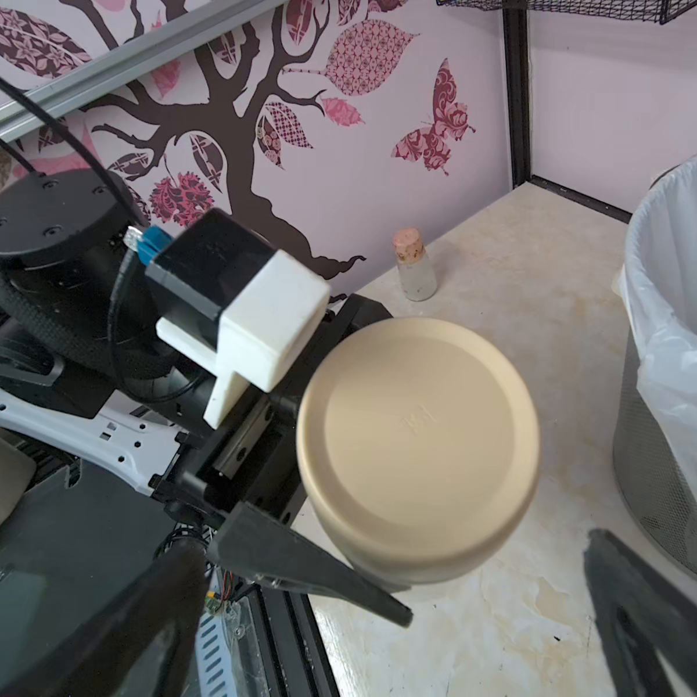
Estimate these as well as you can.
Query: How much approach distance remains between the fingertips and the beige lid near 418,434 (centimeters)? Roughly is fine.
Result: 4 centimeters
